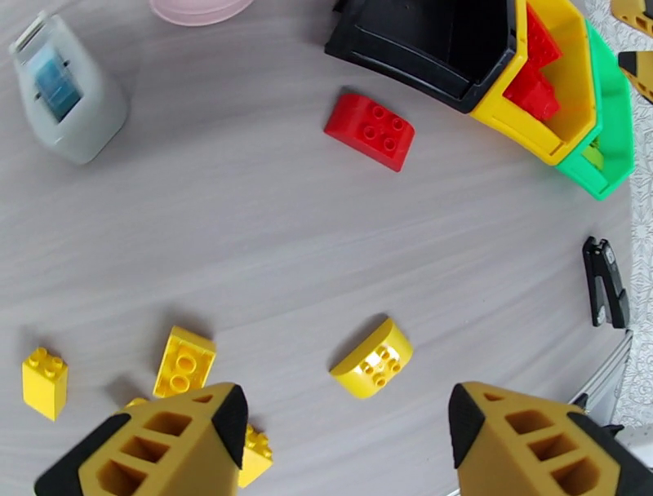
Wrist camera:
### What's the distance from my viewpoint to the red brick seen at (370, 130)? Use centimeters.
It's about 22.1cm away.

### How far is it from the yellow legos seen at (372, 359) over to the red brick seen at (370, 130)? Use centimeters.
About 16.0cm.

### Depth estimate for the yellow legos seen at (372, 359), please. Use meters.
Looks like 0.236m.

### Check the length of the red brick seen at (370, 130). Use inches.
2.4in, roughly.

